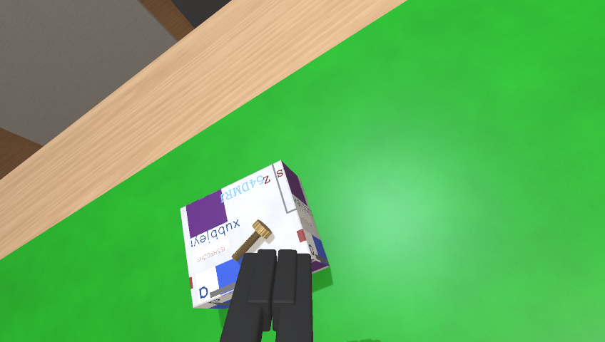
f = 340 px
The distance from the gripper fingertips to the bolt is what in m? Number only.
0.07

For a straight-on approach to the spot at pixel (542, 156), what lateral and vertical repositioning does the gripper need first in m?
right 0.15, up 0.01

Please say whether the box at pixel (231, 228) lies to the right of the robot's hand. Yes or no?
No.

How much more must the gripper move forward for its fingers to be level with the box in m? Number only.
0.08

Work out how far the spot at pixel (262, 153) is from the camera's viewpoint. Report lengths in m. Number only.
0.28

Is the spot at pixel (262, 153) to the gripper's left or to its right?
left

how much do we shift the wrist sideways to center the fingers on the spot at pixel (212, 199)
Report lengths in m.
left 0.05

